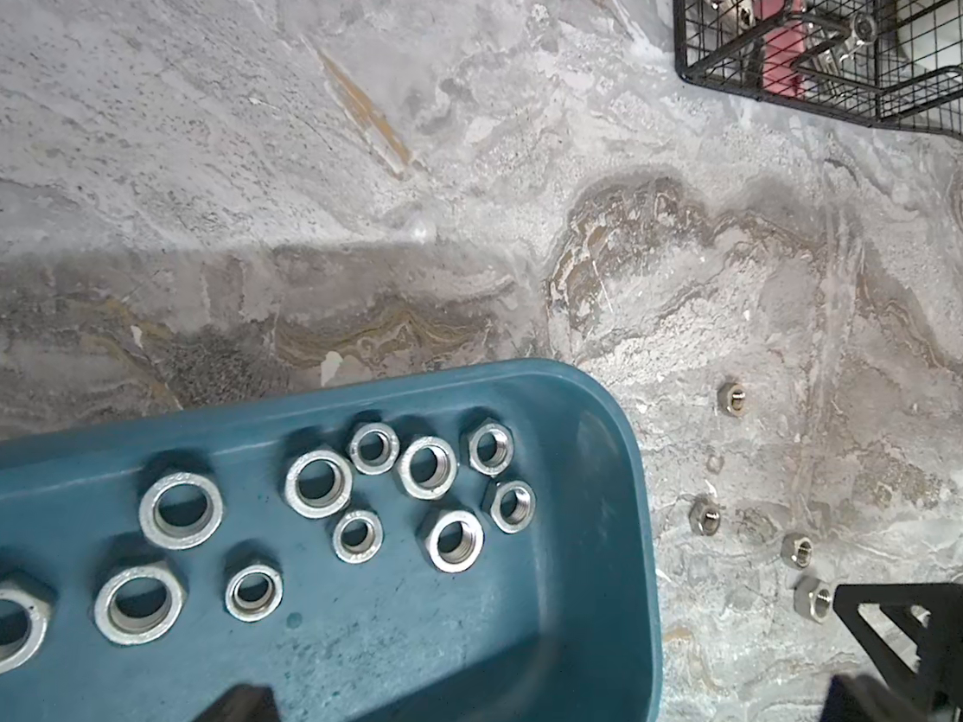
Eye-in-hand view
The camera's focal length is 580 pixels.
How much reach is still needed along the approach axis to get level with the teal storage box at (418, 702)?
Roughly 9.5 centimeters

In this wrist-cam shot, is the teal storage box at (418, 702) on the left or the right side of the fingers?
Left

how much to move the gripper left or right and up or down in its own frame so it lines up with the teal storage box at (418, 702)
Left 5.5 centimeters, down 13.6 centimeters

